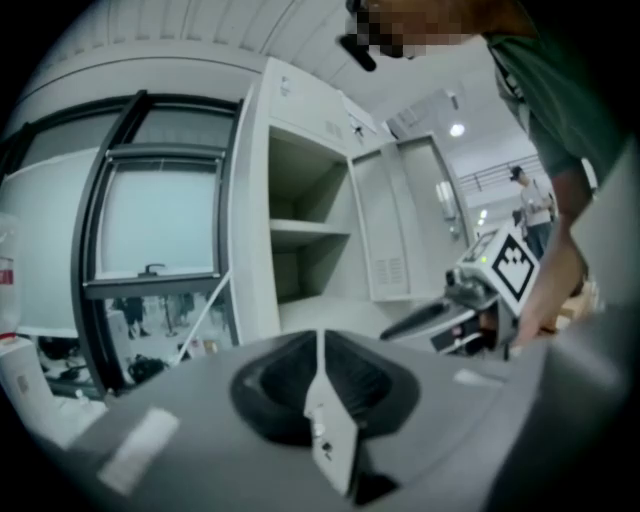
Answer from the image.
From where the camera is, is point [304, 137] the more distant one compared to point [295, 279]?
no
Of the shelf near [305, 261] and point [353, 266], is the latter farther from the camera?
no
Pick the nearer of point [272, 305] and point [273, 259].
point [272, 305]
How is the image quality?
Slightly blurry, with fisheye distortion and dark corners
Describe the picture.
A fisheye view shows a gripper in front of an open, empty metal cabinet, with windows on the left and a person on the right handling a device with a black-and-white marker.
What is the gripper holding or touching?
A small, flat, light-coloured metal piece
